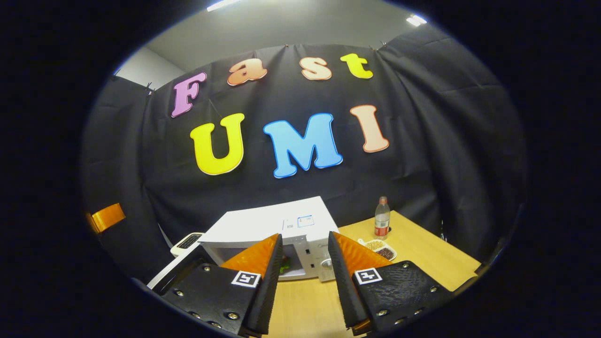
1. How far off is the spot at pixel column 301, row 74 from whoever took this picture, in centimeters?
Roughly 66.7 centimeters from the viewpoint.
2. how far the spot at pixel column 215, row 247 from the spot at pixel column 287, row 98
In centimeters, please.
Looks like 76.9 centimeters.
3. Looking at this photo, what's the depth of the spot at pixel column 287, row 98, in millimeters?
About 672 millimeters.
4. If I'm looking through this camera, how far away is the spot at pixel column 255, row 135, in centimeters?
Its depth is about 66.7 centimeters.
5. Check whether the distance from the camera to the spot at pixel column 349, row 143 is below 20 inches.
no
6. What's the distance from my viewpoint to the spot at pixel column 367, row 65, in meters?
Around 0.685 meters.
